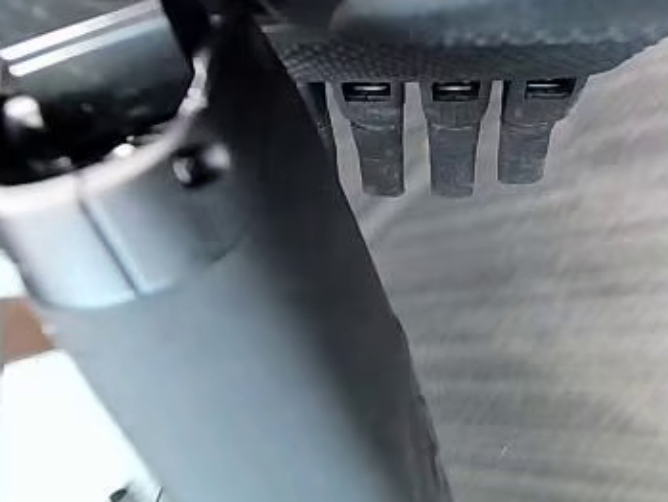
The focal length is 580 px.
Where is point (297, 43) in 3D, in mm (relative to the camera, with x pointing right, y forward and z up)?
(-4, 73, 26)

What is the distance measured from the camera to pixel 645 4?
0.161 ft

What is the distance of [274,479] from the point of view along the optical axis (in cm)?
6.4

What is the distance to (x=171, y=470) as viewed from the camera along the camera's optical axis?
65mm

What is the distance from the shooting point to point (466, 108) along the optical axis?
127mm

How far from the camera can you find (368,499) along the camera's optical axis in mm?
69

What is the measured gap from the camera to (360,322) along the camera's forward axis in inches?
2.49

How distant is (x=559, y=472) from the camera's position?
1.886 feet

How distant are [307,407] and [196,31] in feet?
0.123

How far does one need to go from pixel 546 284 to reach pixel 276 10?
1.931ft

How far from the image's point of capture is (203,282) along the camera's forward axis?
0.052m

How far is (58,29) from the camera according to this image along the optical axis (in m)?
0.054

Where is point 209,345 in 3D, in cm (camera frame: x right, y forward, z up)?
(-1.1, 5.5, -0.9)

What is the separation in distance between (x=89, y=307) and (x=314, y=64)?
4.9 centimetres

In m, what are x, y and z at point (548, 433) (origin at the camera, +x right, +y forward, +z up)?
(0.226, 0.586, -0.194)

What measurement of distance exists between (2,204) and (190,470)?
3.2cm
